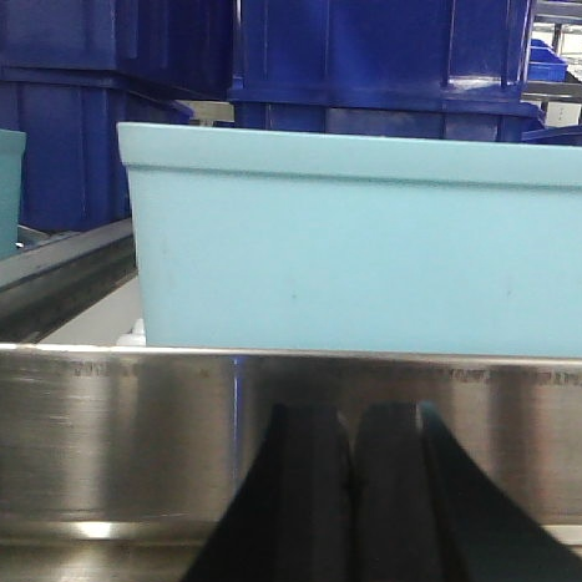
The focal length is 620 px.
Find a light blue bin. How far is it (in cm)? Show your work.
Pixel: (436, 256)
Edge pixels: (429, 352), (436, 141)
Size in pixels = √((436 - 429)² + (352 - 141)²) = 211 px
True size ≈ 9.0 cm
Depth = focal length · true size / size in pixels = 620 · 9.0 / 211 = 26.4 cm
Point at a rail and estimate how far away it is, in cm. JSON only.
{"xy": [101, 436], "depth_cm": 24.1}
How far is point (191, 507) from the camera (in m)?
0.250
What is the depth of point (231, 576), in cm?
6.8
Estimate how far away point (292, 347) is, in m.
0.265
